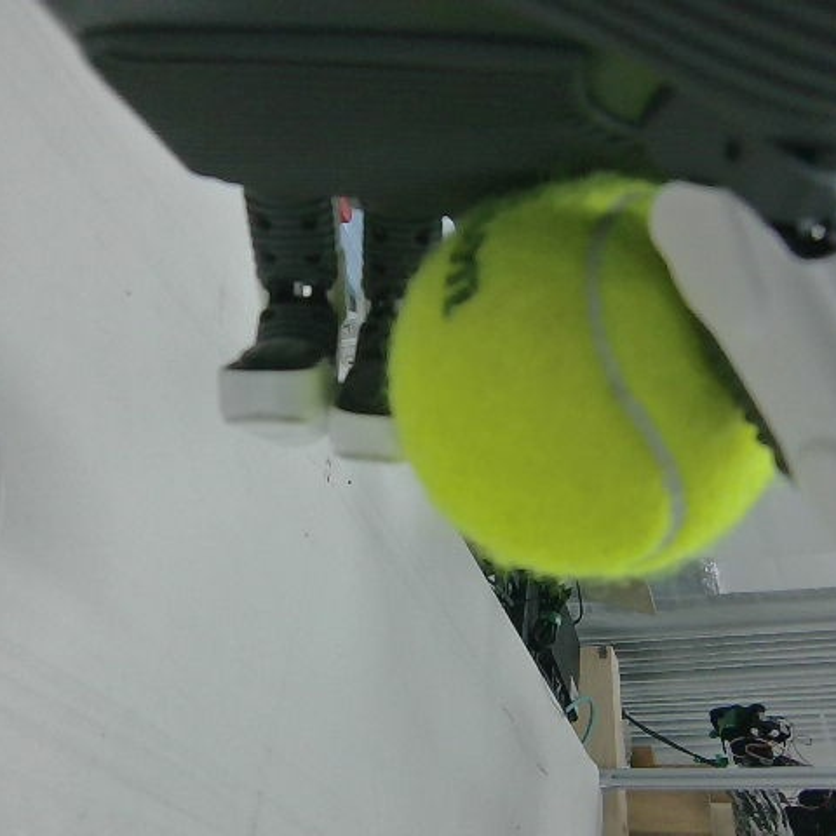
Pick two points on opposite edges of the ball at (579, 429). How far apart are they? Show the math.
Real span ≈ 5.6 cm
Opposite edges: (479, 207), (647, 577)
Span in the image = √((647 − 479)² + (577 − 207)²) = 406 px
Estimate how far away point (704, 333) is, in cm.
9.5
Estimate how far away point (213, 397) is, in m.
0.49
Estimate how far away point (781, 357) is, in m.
0.08
